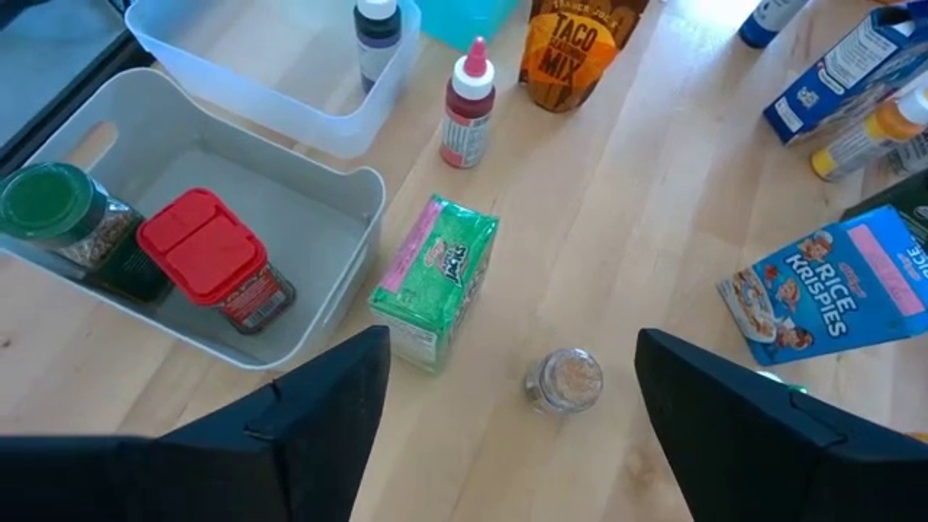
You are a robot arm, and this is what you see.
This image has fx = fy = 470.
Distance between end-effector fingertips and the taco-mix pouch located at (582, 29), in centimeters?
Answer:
Approximately 32.2 cm.
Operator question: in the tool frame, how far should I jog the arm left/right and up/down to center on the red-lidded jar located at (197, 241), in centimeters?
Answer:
It's 16.1 cm left and 2.0 cm down.
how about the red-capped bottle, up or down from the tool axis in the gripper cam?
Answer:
Go up.
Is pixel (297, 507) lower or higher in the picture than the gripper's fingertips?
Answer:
In the picture, pixel (297, 507) appears lower than the gripper's fingertips.
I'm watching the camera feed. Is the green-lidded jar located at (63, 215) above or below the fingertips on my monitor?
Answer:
The green-lidded jar located at (63, 215) appears above the fingertips in the 2D image.
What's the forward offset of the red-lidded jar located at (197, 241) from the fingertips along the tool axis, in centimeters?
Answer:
Roughly 15.1 cm.
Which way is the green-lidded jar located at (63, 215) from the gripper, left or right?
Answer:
Going by the photo, left.
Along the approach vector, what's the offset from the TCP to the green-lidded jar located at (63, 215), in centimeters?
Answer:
12.6 cm ahead.
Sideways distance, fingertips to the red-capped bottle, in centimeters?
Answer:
About 0.9 cm left, I think.
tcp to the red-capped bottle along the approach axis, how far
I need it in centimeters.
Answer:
Looks like 23.6 cm.
